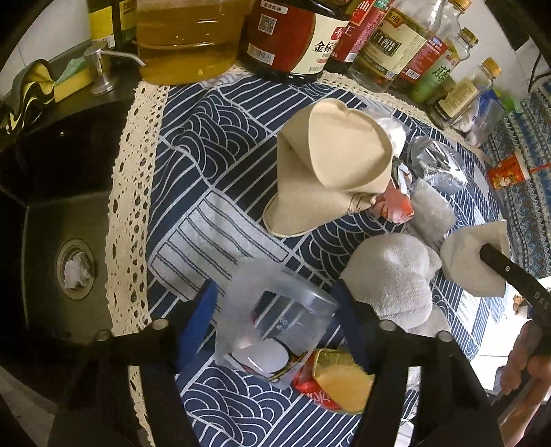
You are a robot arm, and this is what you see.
please estimate depth for the point at (x=359, y=375)
Don't use digits. Answer: eleven centimetres
Guess how far the point at (x=220, y=164) is from the lens. Don't use digits. Answer: fifteen centimetres
From the camera's point of view, is the point at (x=414, y=284) or the point at (x=399, y=143) farther away? Answer: the point at (x=399, y=143)
Given the point at (x=197, y=311) and the point at (x=154, y=86), return the one closer to the camera. Answer: the point at (x=197, y=311)
Give me the depth of the point at (x=405, y=335). Don't use digits. Answer: seven centimetres
